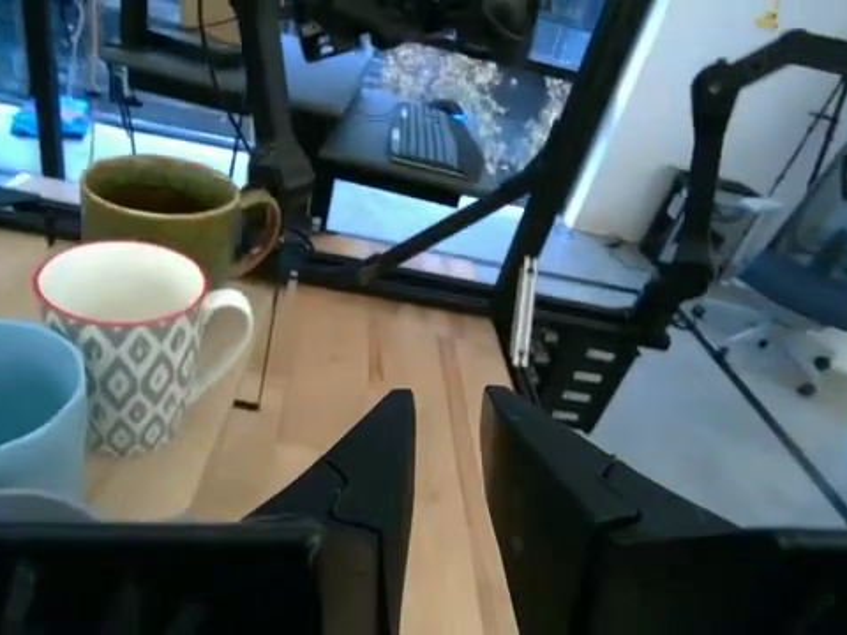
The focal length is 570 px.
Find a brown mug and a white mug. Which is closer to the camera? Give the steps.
Brown mug: pixel (164, 184), depth ≈ 42.5 cm
White mug: pixel (126, 300), depth ≈ 30.1 cm
Comparison: 30.1 < 42.5
Answer: white mug
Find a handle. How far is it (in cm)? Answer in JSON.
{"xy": [228, 298], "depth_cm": 33.0}
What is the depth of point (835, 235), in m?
2.679
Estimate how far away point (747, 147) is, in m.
3.101
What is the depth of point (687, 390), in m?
2.292
